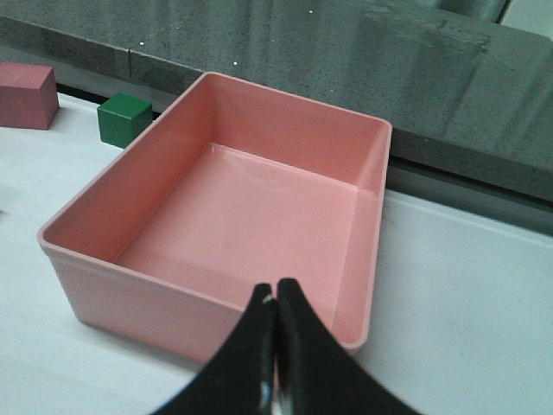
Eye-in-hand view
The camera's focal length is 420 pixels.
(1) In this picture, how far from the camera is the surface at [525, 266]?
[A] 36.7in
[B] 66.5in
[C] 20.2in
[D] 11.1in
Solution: [C] 20.2in
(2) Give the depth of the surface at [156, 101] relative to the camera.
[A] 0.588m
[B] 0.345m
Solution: [A] 0.588m
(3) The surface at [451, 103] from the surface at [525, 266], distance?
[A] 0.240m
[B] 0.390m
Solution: [A] 0.240m
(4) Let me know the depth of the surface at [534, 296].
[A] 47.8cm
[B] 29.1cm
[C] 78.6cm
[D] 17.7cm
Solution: [A] 47.8cm
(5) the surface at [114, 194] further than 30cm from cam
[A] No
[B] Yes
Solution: [B] Yes
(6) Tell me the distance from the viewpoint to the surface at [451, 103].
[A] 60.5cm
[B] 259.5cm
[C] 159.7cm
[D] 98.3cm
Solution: [A] 60.5cm
